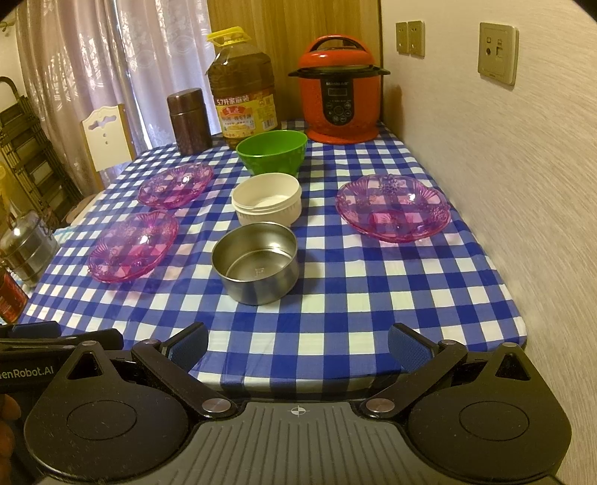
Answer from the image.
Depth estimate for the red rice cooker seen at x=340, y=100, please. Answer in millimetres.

Approximately 583 millimetres.

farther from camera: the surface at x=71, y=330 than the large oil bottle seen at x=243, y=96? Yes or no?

no

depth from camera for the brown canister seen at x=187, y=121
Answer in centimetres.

About 70.1 centimetres from the camera.

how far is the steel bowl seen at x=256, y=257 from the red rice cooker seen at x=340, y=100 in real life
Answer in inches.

Approximately 17.6 inches.

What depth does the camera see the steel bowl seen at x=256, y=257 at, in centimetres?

The steel bowl seen at x=256, y=257 sits about 39.8 centimetres away.

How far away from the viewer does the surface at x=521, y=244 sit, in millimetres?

It's roughly 277 millimetres from the lens.

